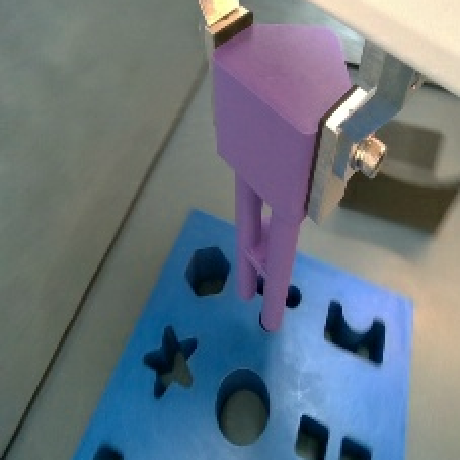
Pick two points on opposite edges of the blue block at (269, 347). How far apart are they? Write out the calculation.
Real span ≈ 23.5 cm
Opposite edges: (130, 342), (409, 354)
Span in the image = sqrt((409 - 130)^2 + (354 - 342)^2) = 279 px
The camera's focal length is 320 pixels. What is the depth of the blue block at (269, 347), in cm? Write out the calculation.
Distance from the camera = focal length * real span / span in the image = 320 * 23.5 / 279 = 27.0 cm
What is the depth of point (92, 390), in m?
0.296
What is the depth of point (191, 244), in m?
0.313
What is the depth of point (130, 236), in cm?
37.7
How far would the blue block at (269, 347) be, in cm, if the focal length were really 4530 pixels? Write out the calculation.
Distance from the camera = focal length * real span / span in the image = 4530 * 23.5 / 279 = 381.6 cm
